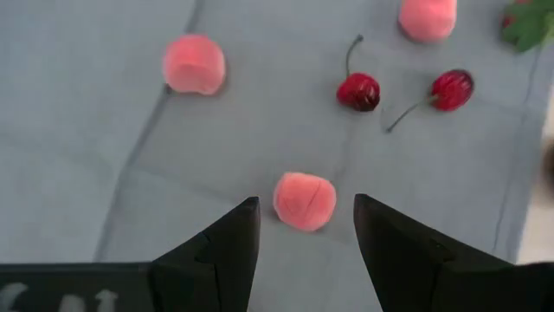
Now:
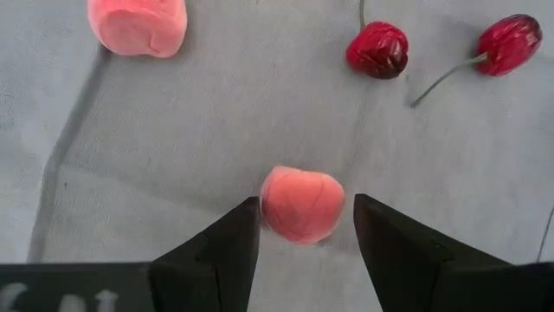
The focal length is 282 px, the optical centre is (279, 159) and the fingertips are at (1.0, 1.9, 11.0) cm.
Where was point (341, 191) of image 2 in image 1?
[333, 190]
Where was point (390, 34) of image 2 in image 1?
[366, 81]
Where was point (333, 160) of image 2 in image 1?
[328, 168]
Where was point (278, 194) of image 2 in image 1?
[287, 192]
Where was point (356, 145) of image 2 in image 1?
[345, 158]
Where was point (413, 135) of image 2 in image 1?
[389, 152]
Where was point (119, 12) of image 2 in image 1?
[184, 65]
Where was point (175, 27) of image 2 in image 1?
[217, 75]
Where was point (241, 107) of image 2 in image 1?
[263, 129]
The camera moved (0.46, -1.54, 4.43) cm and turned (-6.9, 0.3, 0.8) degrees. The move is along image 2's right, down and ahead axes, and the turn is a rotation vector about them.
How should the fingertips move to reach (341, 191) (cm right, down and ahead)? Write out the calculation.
Match in image 1: (333, 190)
Lens distortion: small
With the camera's turn undone = (333, 190) rotated by (6.9, -0.3, -0.8) degrees = (331, 155)
Shift in y = 155 - 191 = -36 px
Pixels from centre = 155 - 159 = -4 px
Depth = (focal length · move down - pixels from centre · move ahead) / shift = (282 · (-1.54) - (-4) · 4.43) / (-36) = (-434.28 - (-17.72)) / (-36) = -416.56 / (-36) = 11.6 cm
Right of the camera = (x - centre x) · depth / focal length = (341 - 279) · 11.6 / 282 = 2.6 cm
Down from the camera = (y - centre y) · depth / focal length = (191 - 159) · 11.6 / 282 = 1.3 cm
Offset = (right, down, depth) - fingertips = (2.6, 1.3, 11.6) - (1.0, 1.9, 11.0) = (1.6, -0.6, 0.6) cm
Would the fingertips close on that exact spot? maybe
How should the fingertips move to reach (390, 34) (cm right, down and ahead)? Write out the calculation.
Match in image 1: (366, 81)
Lens distortion: small, but the parallax is too slight for a reliable depth
Depth ≈ 10.8 cm
Right of the camera = (x - centre x) · depth / focal length = (390 - 279) · 10.8 / 282 = 4.3 cm
Down from the camera = (y - centre y) · depth / focal length = (34 - 159) · 10.8 / 282 = -4.8 cm
Offset = (right, down, depth) - fingertips = (4.3, -4.8, 10.8) - (1.0, 1.9, 11.0) = (3.3, -6.7, -0.2) cm
Would the fingertips close on that exact spot? no
